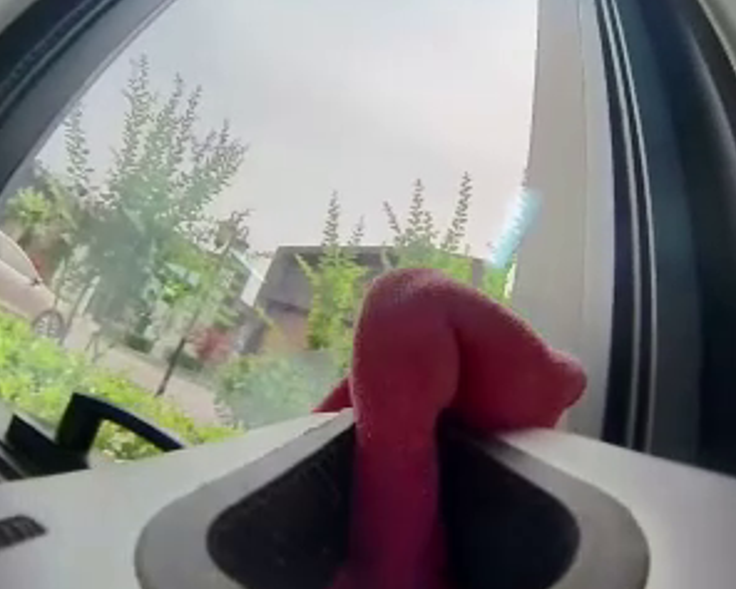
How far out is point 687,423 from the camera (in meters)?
0.146

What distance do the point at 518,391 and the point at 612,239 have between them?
0.184 meters

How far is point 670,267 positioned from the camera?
174 millimetres

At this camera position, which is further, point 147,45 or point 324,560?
point 147,45

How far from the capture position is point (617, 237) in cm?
21.7

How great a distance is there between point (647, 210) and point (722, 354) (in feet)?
0.323

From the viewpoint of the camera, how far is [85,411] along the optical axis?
0.729 feet

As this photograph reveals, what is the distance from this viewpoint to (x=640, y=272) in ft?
0.632

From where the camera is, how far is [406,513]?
93 millimetres

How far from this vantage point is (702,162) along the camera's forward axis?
17.3cm

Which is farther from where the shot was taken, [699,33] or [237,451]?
[699,33]

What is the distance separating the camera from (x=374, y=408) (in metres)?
0.098

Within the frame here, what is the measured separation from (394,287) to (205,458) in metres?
0.062

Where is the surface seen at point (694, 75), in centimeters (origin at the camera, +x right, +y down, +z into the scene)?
(23.5, -15.1, 18.3)

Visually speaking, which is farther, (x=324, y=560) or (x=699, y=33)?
(x=699, y=33)

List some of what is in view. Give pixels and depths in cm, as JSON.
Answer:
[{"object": "cloth", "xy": [406, 483], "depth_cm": 9.4}]

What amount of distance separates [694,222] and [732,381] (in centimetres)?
9.7

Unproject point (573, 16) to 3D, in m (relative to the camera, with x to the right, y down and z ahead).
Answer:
(0.296, -0.399, 0.406)
